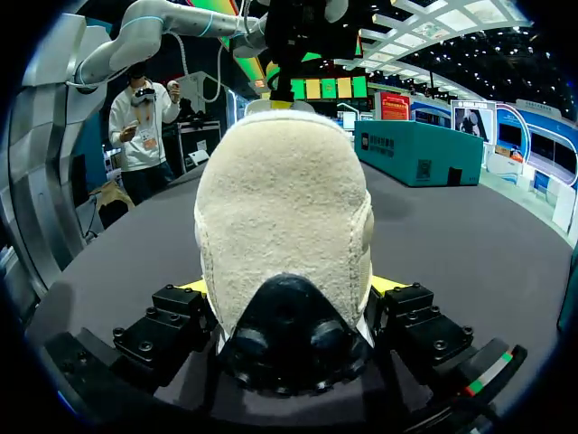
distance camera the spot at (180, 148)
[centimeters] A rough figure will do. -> 173
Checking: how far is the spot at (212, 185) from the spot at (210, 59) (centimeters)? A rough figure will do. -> 600
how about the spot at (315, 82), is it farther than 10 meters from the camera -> Nope
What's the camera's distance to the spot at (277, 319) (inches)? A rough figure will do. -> 2
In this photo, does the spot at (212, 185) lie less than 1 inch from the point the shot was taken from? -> Nope
